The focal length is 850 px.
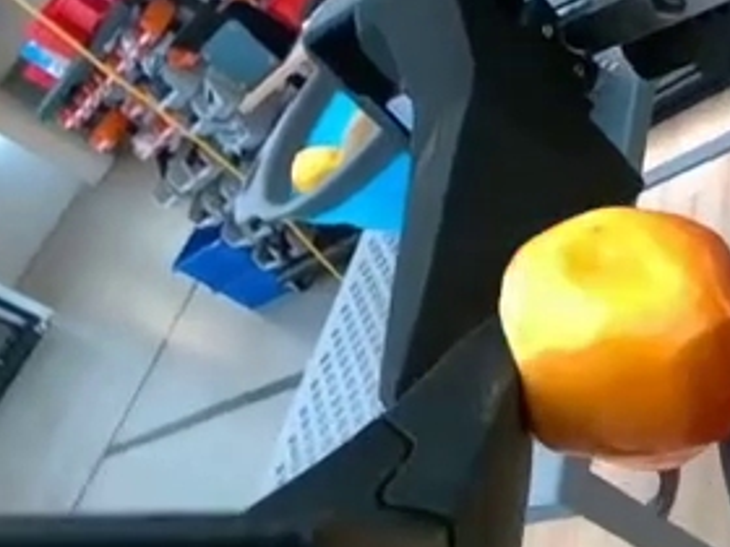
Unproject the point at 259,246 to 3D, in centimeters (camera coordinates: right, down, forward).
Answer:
(-41.2, -11.9, 366.2)

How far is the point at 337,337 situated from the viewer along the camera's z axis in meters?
0.48

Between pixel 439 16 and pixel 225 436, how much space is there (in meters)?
3.54

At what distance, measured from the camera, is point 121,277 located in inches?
233.65

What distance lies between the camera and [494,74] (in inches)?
5.40

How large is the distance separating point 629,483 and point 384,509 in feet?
1.39

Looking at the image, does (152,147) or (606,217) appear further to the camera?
(152,147)

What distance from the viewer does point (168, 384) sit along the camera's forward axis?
4571mm

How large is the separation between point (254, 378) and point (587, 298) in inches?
143.21

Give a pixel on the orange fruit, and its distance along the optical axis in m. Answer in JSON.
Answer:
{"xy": [627, 332], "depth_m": 0.082}

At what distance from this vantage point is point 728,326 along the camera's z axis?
0.271 feet

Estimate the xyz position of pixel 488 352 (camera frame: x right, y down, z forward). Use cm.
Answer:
(1.3, 0.9, 9.1)

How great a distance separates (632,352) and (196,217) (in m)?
3.62

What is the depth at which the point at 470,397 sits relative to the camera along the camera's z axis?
0.261 feet

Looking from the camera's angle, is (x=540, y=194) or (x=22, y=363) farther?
(x=22, y=363)

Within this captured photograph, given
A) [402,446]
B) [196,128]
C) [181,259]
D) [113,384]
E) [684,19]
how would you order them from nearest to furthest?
[402,446], [684,19], [196,128], [181,259], [113,384]

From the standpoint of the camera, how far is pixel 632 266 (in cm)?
8.5

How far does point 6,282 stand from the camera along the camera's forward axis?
6.07m
